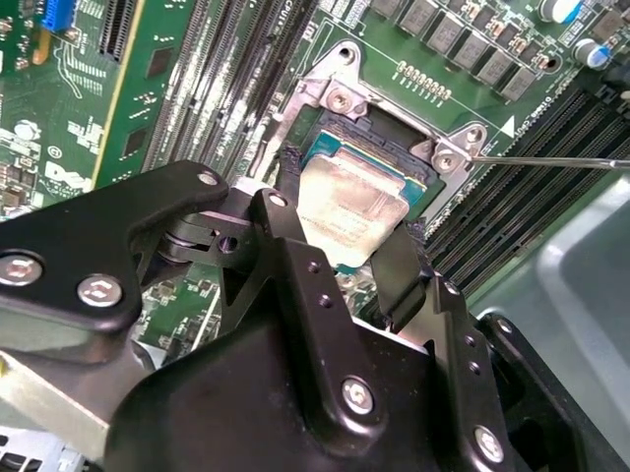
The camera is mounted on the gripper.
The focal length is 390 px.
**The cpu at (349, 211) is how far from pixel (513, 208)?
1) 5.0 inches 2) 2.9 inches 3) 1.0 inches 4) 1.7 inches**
2

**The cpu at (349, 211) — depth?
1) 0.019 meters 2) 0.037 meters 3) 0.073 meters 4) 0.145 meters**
4

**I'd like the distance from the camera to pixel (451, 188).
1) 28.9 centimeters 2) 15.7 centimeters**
2

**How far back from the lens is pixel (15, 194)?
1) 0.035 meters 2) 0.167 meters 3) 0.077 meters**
2

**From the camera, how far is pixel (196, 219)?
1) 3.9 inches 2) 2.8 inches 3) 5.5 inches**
1

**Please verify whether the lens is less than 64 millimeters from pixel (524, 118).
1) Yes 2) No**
2

